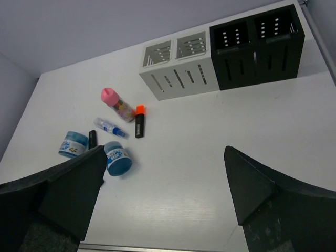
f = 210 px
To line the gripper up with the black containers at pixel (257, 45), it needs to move 18.2 centimetres to the right.
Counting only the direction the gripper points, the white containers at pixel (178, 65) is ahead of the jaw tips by 34.7 centimetres.
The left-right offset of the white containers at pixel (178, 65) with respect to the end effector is 1.8 centimetres to the right.
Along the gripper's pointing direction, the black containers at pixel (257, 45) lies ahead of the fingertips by 32.6 centimetres.
